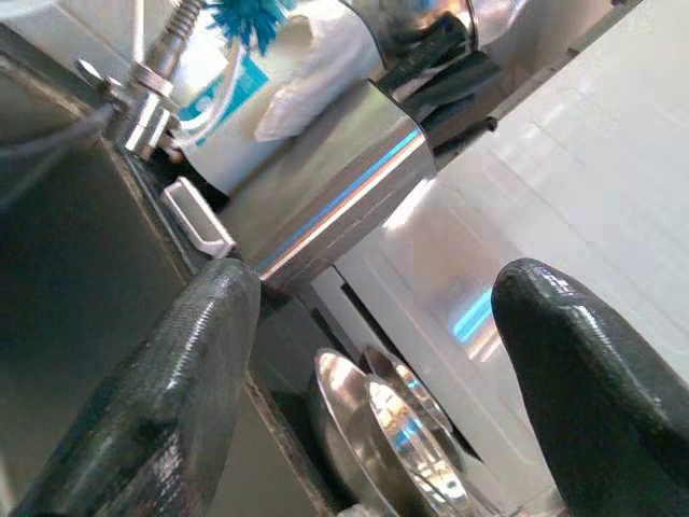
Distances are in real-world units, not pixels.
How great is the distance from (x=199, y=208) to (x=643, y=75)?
0.683 m

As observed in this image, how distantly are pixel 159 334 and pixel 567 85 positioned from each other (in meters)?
0.769

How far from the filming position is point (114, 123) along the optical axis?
0.260 metres

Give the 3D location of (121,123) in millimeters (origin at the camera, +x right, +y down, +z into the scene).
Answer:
(-137, -80, 259)

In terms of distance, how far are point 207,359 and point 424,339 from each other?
62.5 centimetres

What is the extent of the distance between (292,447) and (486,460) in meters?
0.429

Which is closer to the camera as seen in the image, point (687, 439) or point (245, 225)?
point (687, 439)

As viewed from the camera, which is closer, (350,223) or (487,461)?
(350,223)

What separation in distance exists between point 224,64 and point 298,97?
0.114 meters

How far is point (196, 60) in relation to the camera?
464 mm

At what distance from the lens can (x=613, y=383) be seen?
6.1 centimetres

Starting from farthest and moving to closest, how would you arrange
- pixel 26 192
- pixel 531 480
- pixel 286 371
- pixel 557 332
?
pixel 531 480, pixel 26 192, pixel 286 371, pixel 557 332

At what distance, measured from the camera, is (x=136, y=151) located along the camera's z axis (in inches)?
10.78

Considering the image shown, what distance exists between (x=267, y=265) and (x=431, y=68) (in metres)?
0.264

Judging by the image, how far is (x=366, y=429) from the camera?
0.994ft

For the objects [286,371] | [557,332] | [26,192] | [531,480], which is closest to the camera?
[557,332]

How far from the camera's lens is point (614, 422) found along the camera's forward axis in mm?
60

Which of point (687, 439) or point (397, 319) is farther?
point (397, 319)

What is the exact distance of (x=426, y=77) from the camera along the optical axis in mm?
446

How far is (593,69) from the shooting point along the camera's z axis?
26.50 inches

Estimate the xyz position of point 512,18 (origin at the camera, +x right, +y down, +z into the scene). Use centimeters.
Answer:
(17.7, -25.3, 45.8)

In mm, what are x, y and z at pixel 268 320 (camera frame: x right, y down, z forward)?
(-74, 61, 406)

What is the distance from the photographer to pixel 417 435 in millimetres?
394
